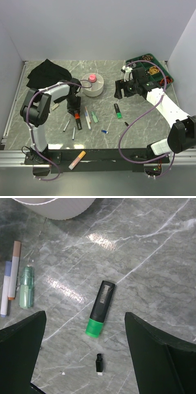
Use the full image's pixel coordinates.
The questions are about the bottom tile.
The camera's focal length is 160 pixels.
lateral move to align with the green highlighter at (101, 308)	2.5 cm to the right
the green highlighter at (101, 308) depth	28.5 cm
